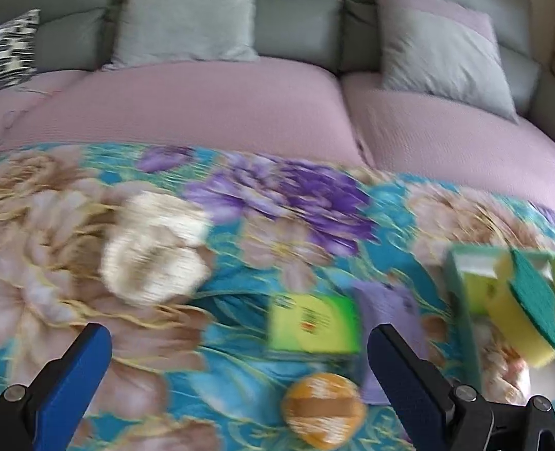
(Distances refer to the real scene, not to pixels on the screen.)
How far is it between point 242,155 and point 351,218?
165mm

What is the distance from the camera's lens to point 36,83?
709mm

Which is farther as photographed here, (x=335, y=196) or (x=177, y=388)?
(x=335, y=196)

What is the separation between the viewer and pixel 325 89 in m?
0.655

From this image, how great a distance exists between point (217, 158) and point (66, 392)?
1.157ft

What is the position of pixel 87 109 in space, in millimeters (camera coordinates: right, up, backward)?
(-361, 231, -504)

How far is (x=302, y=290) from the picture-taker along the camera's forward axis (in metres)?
0.257

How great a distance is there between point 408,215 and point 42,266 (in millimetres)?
384

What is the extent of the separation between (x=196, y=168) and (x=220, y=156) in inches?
1.63

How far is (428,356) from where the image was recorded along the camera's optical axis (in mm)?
218

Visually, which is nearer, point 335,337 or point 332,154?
point 335,337

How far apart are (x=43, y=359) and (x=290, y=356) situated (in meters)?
0.194

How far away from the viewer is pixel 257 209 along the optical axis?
0.324 metres

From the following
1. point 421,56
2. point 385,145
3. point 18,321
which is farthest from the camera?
point 421,56

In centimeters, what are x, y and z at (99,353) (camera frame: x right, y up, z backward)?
(-6.1, -4.5, -9.1)

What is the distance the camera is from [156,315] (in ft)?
0.738

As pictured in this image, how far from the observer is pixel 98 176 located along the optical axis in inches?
13.45

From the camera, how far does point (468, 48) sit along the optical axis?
2.048ft

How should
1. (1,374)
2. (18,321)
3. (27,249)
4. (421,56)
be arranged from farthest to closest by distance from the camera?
(421,56) → (27,249) → (18,321) → (1,374)

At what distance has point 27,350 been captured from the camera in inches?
7.22

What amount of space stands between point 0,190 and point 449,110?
85.1 centimetres

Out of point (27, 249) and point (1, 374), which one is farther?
point (27, 249)

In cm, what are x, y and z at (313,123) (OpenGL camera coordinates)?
(6.1, 16.5, -49.8)
